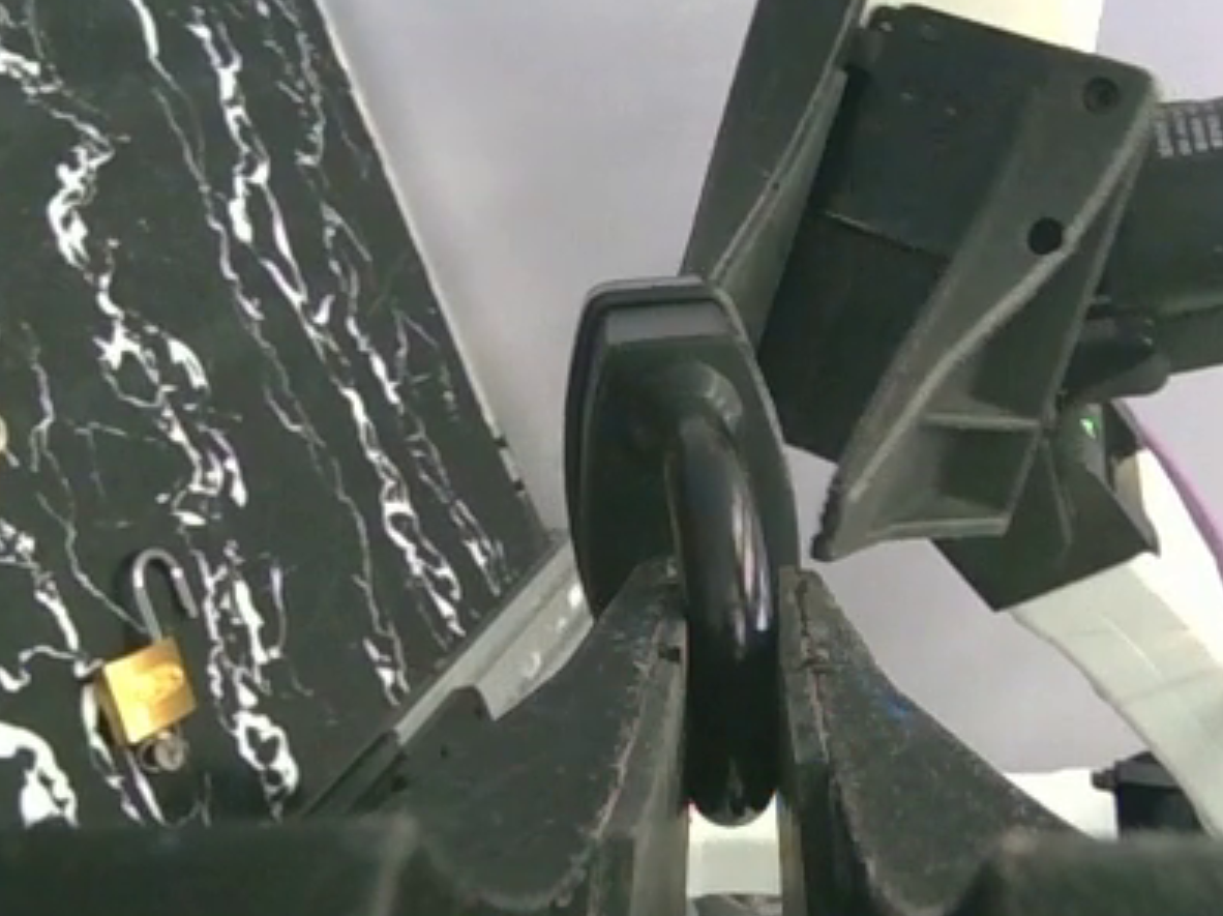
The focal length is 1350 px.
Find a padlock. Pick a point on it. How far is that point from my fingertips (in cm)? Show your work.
Where the fingertips would meet: pixel (730, 589), depth ≈ 14.9 cm
Padlock: pixel (141, 681), depth ≈ 50.6 cm
Forward = object depth − fingertip depth = 50.6 − 14.9 = 35.7 cm
Right of the fingertips ≈ -22.9 cm
Down from the fingertips ≈ 7.8 cm
Distance = √(forward² + right² + down²) = √(35.7² + (-22.9)² + 7.8²) = 43.1 cm
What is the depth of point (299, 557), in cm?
62.1
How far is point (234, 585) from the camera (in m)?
0.577
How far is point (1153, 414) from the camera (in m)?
0.746
